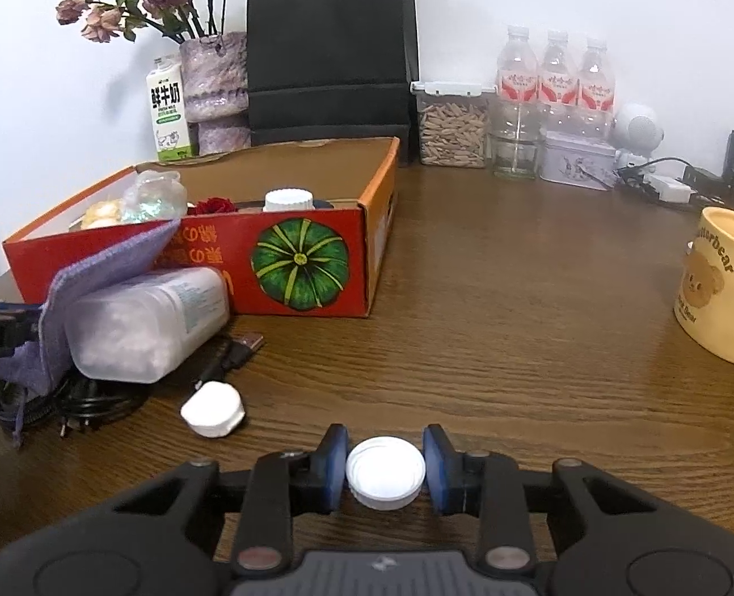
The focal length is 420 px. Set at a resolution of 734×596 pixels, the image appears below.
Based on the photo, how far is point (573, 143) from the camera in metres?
0.49

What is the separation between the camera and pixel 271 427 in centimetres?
18.6

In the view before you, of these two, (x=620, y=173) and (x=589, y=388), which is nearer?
(x=589, y=388)

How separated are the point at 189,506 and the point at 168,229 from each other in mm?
192

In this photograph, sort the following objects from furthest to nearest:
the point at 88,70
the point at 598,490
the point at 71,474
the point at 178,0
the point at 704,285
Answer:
the point at 88,70, the point at 178,0, the point at 704,285, the point at 71,474, the point at 598,490

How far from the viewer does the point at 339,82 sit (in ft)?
1.82

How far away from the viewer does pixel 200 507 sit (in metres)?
0.07

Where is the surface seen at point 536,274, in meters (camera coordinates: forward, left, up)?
(0.297, -0.126, 0.019)

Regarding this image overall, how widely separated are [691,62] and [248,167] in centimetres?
70.2

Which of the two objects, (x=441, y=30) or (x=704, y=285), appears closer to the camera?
(x=704, y=285)

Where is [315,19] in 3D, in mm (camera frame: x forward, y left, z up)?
(515, 78, 407)

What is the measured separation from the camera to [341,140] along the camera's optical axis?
0.42 m

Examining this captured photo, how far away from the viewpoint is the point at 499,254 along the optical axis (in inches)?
12.91

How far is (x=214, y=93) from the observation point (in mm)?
598

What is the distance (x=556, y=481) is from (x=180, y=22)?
0.78m

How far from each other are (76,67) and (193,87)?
1.691 feet

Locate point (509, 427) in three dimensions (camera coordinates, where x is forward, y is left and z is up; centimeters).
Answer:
(17.7, -6.4, -5.8)

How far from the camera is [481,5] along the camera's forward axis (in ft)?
1.75

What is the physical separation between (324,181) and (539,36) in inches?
17.00

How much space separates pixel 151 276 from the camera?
8.76 inches

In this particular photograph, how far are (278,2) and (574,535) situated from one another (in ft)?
2.26

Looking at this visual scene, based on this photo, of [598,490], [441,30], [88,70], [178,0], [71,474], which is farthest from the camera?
[88,70]

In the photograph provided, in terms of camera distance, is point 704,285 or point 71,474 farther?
point 704,285
